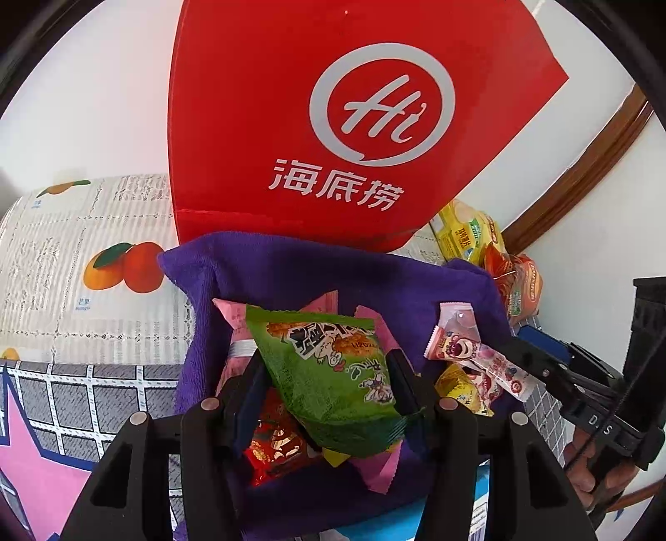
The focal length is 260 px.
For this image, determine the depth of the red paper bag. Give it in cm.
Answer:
11.8
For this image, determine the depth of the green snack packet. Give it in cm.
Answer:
9.8
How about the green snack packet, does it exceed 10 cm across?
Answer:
no
